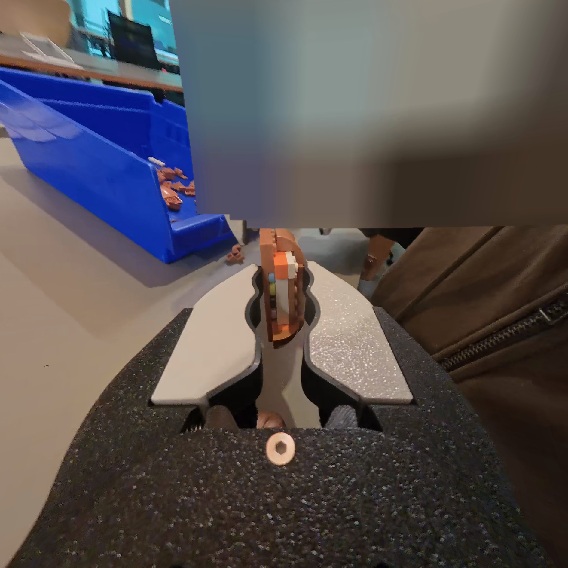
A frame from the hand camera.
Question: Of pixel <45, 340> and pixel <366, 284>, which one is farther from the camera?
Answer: pixel <366, 284>

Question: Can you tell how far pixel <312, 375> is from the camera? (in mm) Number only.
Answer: 70

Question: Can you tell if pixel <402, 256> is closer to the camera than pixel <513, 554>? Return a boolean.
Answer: false

